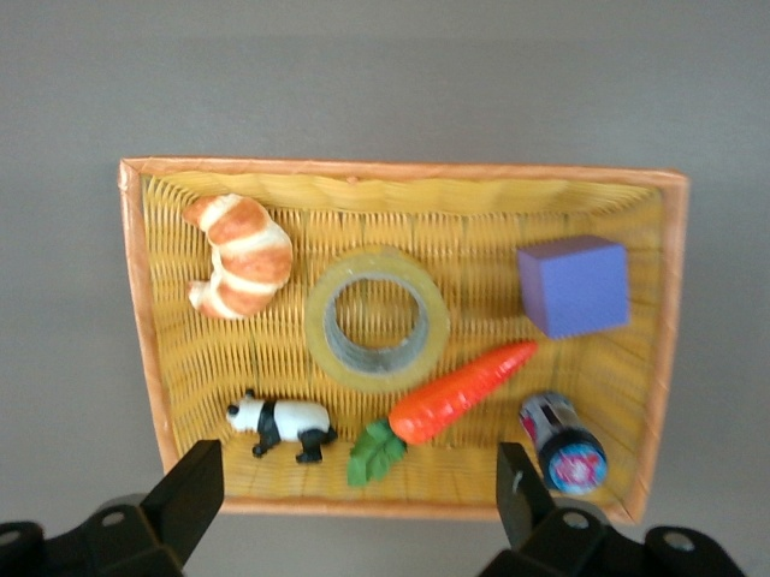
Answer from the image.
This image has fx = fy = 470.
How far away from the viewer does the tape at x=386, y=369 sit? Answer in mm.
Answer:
Maybe 376 mm.
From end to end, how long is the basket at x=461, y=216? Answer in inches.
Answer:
Roughly 15.8 in.
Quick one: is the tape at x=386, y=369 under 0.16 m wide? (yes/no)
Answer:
yes
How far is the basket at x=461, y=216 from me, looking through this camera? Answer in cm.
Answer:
Somewhere near 38.7 cm.
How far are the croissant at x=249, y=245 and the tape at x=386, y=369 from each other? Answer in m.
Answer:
Roughly 0.144 m in a straight line.
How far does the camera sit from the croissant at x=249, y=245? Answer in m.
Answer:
I'd say 0.345 m.
